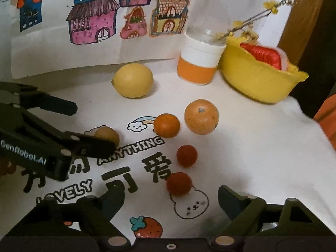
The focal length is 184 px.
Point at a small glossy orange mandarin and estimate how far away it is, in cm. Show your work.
Pixel: (167, 125)
Endpoints: (153, 126), (180, 126)
Span in pixels = 180 - 153 = 27 px
True span ≈ 3.4 cm
Distance from the camera = focal length · true span / span in pixels = 184 · 3.4 / 27 = 23.2 cm
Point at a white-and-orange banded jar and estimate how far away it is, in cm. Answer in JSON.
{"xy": [200, 61], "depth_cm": 31.2}
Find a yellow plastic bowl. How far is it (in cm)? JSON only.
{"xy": [255, 78], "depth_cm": 30.6}
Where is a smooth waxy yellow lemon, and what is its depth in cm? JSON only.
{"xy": [133, 84], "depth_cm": 25.1}
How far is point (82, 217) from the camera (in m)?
0.07
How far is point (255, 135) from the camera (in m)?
0.28
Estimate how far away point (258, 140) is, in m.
0.28
